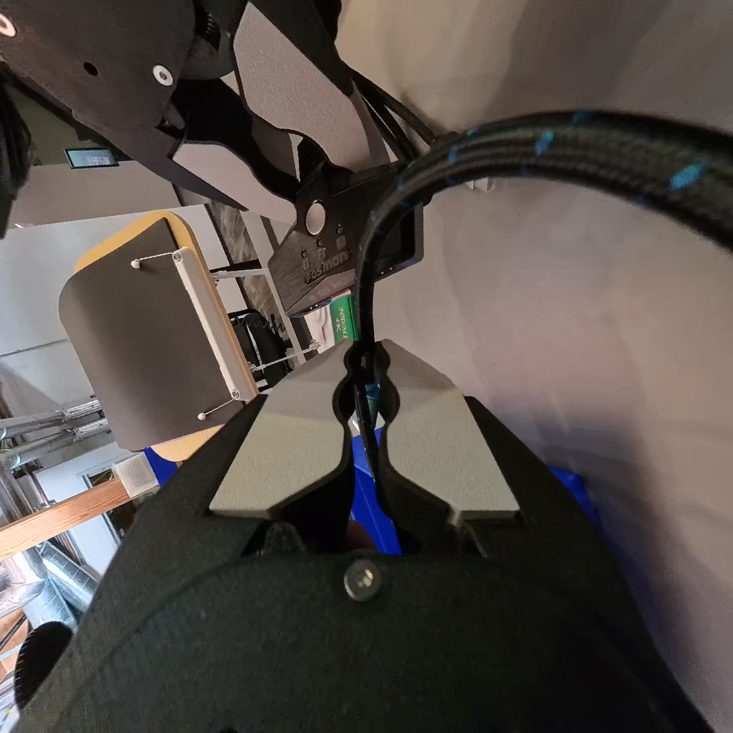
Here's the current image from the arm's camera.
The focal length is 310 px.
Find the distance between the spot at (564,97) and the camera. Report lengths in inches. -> around 6.0 inches
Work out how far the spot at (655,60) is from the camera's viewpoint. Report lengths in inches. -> around 4.9 inches
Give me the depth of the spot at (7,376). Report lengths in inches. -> around 135.8 inches
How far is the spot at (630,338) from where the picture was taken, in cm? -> around 16.7 centimeters
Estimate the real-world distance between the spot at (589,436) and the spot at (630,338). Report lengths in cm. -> around 7.4 centimeters
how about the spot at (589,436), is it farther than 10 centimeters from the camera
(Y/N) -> Y
